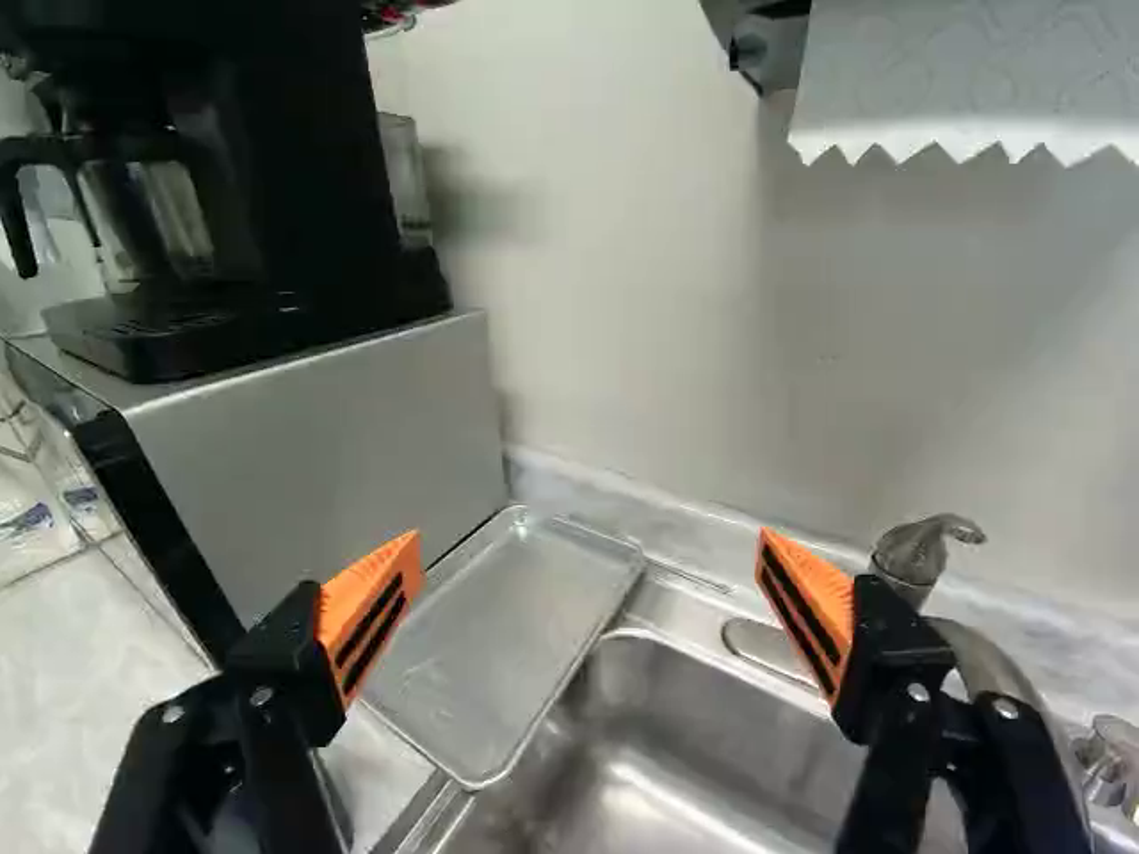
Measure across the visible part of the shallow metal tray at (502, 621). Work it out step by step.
Physical size ≈ 31.9 cm
Opposite edges: (417, 748), (570, 521)
Size in the image = √((570 - 417)² + (748 - 521)²) = 274 px
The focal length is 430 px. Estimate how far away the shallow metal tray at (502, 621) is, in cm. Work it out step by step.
Depth = focal length × physical size / size in the image = 430 × 31.9 / 274 = 50.1 cm
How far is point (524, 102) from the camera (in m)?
0.460
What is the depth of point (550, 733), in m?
0.429
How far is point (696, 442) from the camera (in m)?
0.534
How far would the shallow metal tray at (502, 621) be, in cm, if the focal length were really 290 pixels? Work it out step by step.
Depth = focal length × physical size / size in the image = 290 × 31.9 / 274 = 33.8 cm
